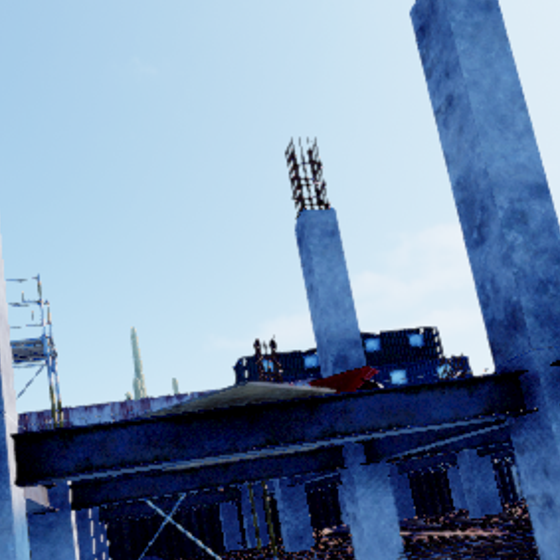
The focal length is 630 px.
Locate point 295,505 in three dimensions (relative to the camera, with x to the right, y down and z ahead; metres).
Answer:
(0.37, 5.40, 14.31)

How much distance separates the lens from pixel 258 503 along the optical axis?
18898mm

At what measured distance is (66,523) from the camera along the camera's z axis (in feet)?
28.3

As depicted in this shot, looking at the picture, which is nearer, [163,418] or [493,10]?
[163,418]

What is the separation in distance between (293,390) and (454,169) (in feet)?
10.6

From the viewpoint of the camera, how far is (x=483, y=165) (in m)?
6.30

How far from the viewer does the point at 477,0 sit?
7008 millimetres

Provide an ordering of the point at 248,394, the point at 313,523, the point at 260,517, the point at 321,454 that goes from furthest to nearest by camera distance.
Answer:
1. the point at 313,523
2. the point at 260,517
3. the point at 321,454
4. the point at 248,394

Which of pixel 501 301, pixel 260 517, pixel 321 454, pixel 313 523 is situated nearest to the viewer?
pixel 501 301

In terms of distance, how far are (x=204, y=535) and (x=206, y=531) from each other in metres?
0.20

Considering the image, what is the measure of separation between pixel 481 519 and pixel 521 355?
10.8m

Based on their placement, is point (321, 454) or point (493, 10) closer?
point (493, 10)

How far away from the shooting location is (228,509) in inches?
919

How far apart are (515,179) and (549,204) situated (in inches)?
15.7

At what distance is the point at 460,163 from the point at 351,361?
15.5ft

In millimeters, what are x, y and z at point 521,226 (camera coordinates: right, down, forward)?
(2204, -420, 6104)

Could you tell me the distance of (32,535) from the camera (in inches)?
332

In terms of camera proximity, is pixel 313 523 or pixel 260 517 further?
pixel 313 523

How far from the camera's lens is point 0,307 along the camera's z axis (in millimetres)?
4973

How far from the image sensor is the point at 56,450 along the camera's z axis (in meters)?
4.65

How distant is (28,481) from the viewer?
4.38 m

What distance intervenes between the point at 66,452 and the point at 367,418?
8.17 ft

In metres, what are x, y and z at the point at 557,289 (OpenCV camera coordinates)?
(2.50, 0.15, 5.93)
